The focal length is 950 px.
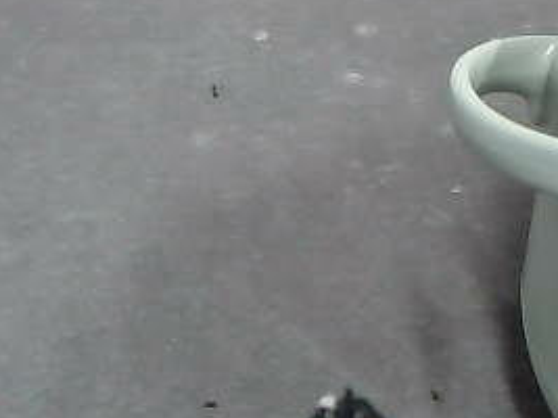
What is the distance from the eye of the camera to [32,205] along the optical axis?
0.42m

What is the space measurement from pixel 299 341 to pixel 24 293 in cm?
10.8

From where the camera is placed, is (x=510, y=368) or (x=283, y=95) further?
(x=283, y=95)

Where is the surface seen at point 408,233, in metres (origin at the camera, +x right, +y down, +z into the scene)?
(0.053, 0.010, 0.382)

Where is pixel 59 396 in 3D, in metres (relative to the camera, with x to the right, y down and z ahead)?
(-0.071, 0.061, 0.312)

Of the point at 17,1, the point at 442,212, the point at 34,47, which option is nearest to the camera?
the point at 442,212

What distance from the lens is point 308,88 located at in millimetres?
508

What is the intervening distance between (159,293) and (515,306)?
131mm

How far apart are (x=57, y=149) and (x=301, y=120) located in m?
0.12

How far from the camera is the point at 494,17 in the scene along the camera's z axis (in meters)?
0.58

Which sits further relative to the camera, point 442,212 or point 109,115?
point 109,115

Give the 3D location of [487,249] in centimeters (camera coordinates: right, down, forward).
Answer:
(8.2, 1.6, 36.9)

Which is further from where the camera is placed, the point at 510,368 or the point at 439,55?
the point at 439,55

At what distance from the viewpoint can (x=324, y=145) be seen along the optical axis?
1.478 ft

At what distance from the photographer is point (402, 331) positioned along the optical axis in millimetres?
330

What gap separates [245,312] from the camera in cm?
34.4

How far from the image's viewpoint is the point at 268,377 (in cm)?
31.4

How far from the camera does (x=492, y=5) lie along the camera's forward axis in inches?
23.54

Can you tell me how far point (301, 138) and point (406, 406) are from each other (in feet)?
0.62

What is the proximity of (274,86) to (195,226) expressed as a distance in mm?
142

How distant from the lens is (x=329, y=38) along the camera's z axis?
565 millimetres

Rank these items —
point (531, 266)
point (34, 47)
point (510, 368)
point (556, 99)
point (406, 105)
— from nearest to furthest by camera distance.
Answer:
point (556, 99) < point (531, 266) < point (510, 368) < point (406, 105) < point (34, 47)

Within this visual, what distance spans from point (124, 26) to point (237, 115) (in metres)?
0.15
